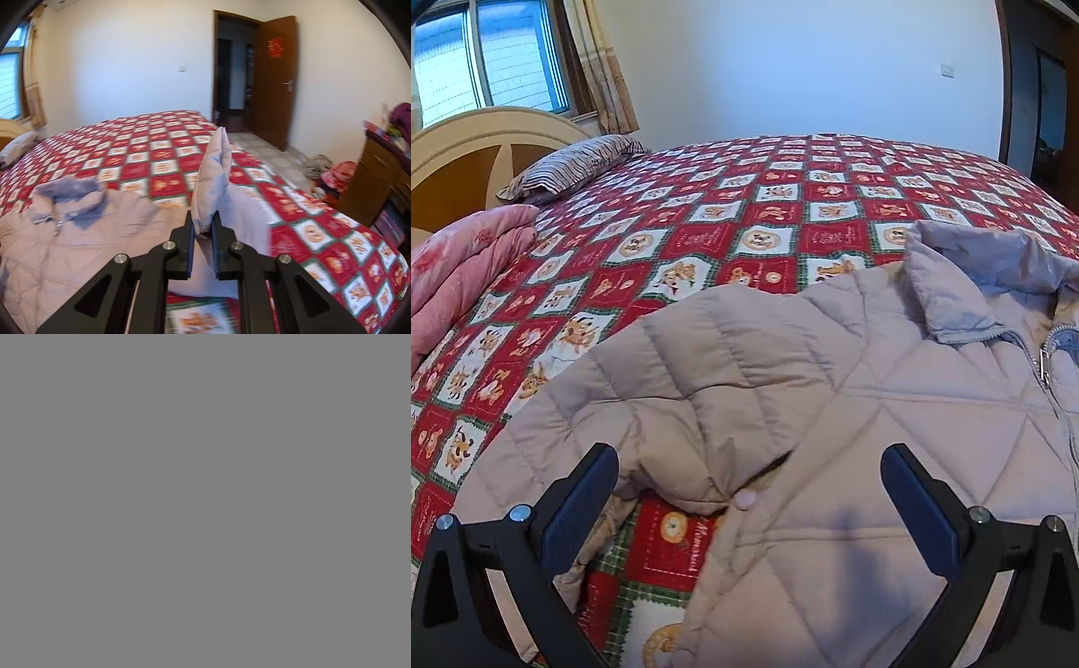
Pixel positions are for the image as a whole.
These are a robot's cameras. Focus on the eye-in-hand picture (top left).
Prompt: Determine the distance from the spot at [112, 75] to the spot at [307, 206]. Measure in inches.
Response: ~91.3in

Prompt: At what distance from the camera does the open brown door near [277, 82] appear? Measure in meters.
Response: ~1.748m

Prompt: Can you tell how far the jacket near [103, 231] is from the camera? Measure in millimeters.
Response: ~235mm

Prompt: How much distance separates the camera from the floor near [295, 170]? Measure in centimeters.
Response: ~162.4cm

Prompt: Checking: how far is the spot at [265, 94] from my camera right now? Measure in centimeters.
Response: ~210.2cm

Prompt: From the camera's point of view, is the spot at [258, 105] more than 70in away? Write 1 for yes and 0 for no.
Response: 1

